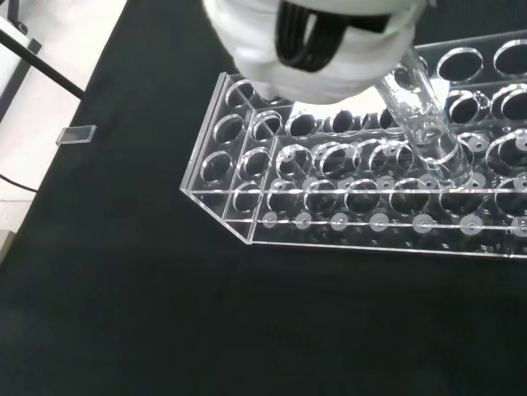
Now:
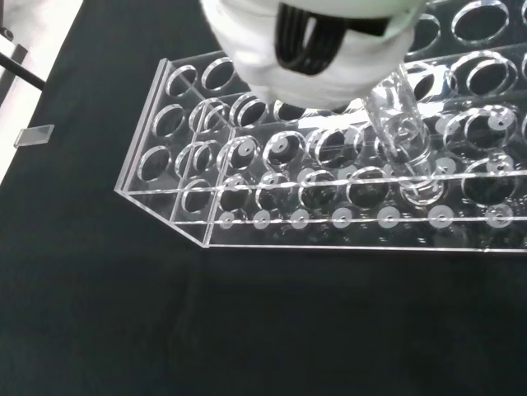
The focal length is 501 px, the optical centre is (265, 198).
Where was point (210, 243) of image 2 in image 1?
[253, 240]
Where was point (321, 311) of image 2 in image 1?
[358, 305]
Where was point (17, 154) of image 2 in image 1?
[60, 151]
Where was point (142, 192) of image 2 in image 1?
[204, 192]
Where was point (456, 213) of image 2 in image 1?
[485, 222]
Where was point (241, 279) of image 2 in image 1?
[283, 273]
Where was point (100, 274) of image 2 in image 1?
[147, 264]
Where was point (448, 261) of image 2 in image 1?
[476, 264]
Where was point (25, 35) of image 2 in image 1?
[39, 30]
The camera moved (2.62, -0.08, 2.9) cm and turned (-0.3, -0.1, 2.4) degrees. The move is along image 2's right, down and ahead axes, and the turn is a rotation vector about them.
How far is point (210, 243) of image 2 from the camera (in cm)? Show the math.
Same point in image 1: (253, 240)
Lens distortion: small
Without the rotation = (253, 240) rotated by (0.3, 0.1, -2.4) degrees = (256, 238)
Disparity in x = 256 - 210 = 46 px
Pixels from centre = 256 - 265 = -9 px
Depth = (focal length * move right - pixels from centre * move ahead) / disparity = (501 * 2.62 - (-9) * 2.9) / 46 = (1312.62 - (-26.1)) / 46 = 1338.72 / 46 = 29.1 cm
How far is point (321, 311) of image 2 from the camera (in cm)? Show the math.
Same point in image 1: (358, 305)
Lens distortion: small
Without the rotation = (358, 305) rotated by (0.3, 0.1, -2.4) degrees = (363, 298)
Disparity in x = 363 - 321 = 42 px
Pixels from centre = 363 - 265 = 98 px
Depth = (focal length * move right - pixels from centre * move ahead) / disparity = (501 * 2.62 - 98 * 2.9) / 42 = (1312.62 - 284.2) / 42 = 1028.42 / 42 = 24.5 cm
